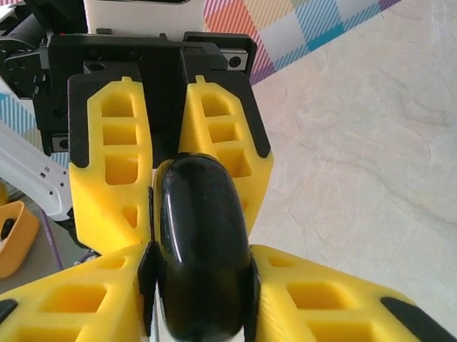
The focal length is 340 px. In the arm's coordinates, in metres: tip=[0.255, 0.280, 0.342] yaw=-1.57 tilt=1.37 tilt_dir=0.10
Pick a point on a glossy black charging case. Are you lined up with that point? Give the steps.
Glossy black charging case: pixel (199, 216)
Going straight down, the gripper lands at: (196, 263)
Gap right in the image ≈ 0.011 m
Gap up in the image ≈ -0.002 m
Image right, in the arm's axes = (cos(yaw), sin(yaw)) = (cos(-1.57), sin(-1.57)) = (0.001, -1.000)
Image up, in the arm's axes = (-sin(yaw), cos(yaw)) = (1.000, 0.001)
Move = gap right × image right + gap up × image up = 0.011 × (0.001, -1.000) + (-0.002) × (1.000, 0.001) = (-0.002, -0.011) m
Target = tip + move = (0.255, 0.280) + (-0.002, -0.011) = (0.253, 0.269) m
Length of the move = √((-0.002)² + (-0.011)²) = 0.011 m
Lined up (within 0.02 m)? 0.011 < 0.02, so yes
